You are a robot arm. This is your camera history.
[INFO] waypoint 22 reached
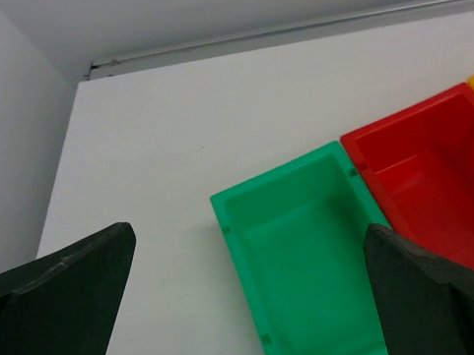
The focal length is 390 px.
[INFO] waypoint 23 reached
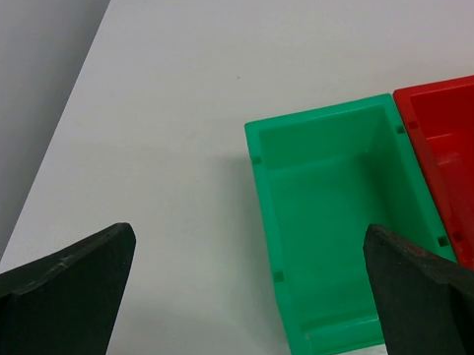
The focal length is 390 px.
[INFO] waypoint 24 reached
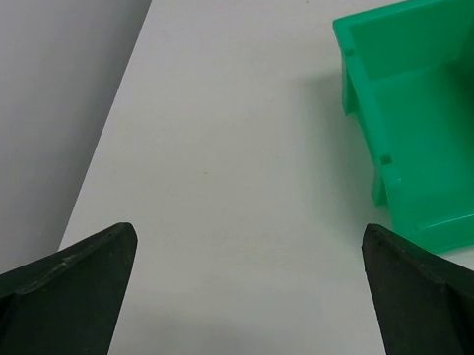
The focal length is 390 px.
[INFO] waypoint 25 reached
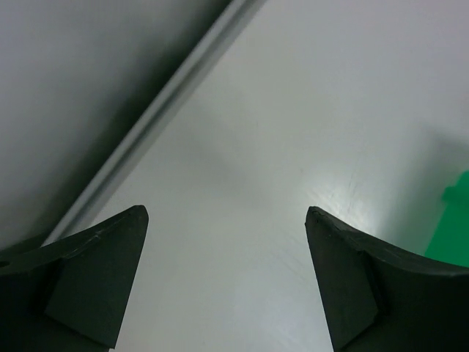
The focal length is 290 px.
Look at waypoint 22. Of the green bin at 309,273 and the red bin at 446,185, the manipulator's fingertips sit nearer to the green bin.
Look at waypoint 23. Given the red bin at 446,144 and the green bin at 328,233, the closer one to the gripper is the green bin.
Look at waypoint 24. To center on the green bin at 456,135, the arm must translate right.
